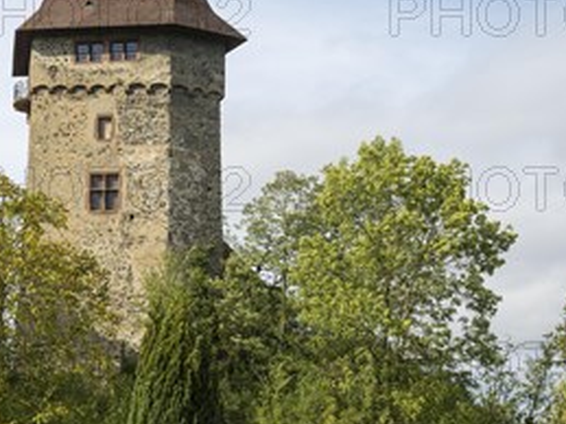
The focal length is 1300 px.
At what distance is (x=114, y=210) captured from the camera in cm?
4415

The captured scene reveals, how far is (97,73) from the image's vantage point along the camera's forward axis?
44851 mm

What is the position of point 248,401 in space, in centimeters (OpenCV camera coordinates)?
(-108, 584, 3995)

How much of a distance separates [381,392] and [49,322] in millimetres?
11097

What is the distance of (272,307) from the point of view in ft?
136

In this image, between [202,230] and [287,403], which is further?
[202,230]

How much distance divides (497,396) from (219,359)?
864 centimetres

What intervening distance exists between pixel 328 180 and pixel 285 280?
14.4ft

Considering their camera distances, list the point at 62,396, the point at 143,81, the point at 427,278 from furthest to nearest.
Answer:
the point at 143,81
the point at 427,278
the point at 62,396

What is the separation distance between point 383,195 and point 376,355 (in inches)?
185

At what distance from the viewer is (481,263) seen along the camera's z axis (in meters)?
38.0

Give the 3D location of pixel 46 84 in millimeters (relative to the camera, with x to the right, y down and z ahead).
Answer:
(-8257, -4490, 44992)

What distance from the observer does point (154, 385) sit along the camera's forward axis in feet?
83.1

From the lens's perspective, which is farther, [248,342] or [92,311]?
[248,342]

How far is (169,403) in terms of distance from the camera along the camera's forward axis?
25088 mm

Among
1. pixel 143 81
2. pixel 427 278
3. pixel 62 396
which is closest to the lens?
pixel 62 396

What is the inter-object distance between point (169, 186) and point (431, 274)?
10.6 meters

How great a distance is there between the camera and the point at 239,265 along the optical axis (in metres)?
41.4

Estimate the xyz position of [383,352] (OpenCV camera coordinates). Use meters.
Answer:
(2.88, 4.06, 37.62)

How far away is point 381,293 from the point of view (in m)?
37.7

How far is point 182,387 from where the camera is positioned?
991 inches

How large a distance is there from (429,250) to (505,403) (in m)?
5.61
